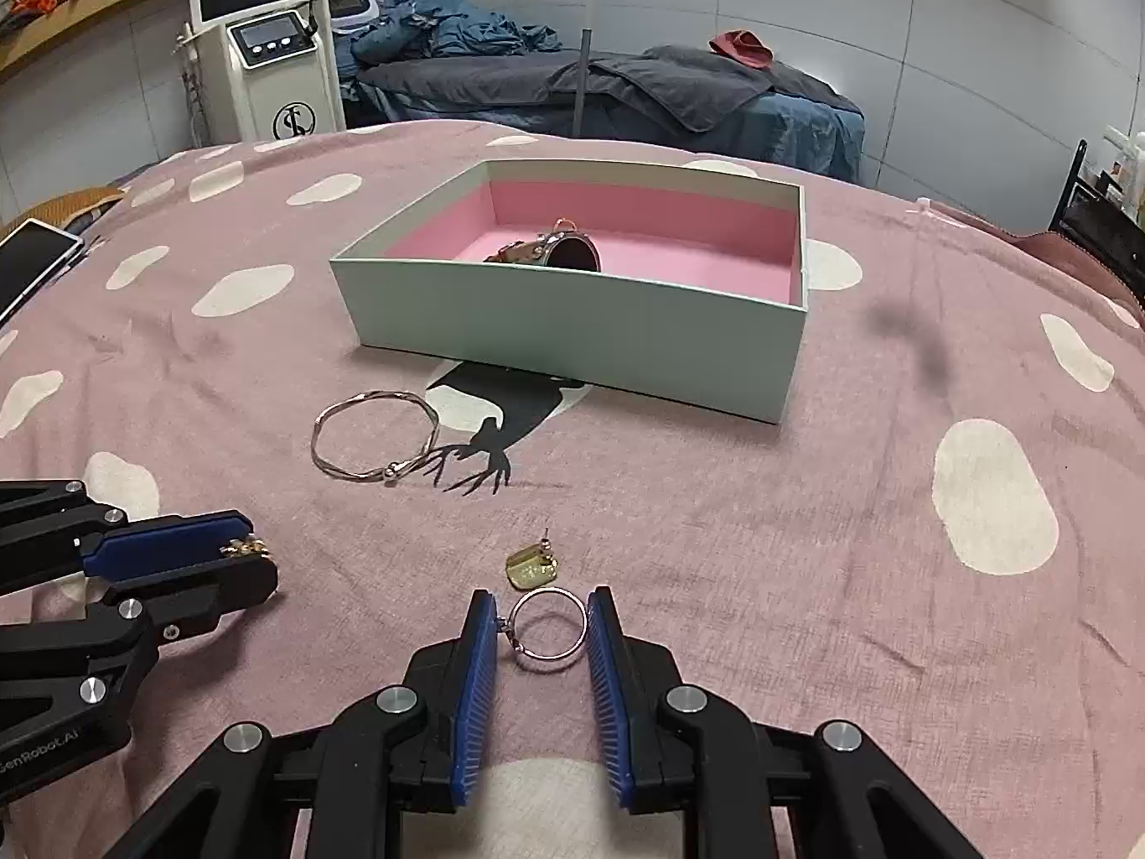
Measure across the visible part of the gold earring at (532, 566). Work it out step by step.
Physical size ≈ 1.5 cm
Edges: (508, 583), (553, 553)
Size in the image = √((553 − 508)² + (583 − 553)²) = 54 px
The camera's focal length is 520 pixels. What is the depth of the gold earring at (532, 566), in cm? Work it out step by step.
Distance = focal length × physical size ÷ size in the image = 520 × 1.5 ÷ 54 = 14.4 cm
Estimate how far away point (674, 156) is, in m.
0.415
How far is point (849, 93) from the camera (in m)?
0.880
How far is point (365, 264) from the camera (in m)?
0.200
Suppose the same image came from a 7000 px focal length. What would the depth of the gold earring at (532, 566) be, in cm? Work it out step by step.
Distance = focal length × physical size ÷ size in the image = 7000 × 1.5 ÷ 54 = 194.4 cm
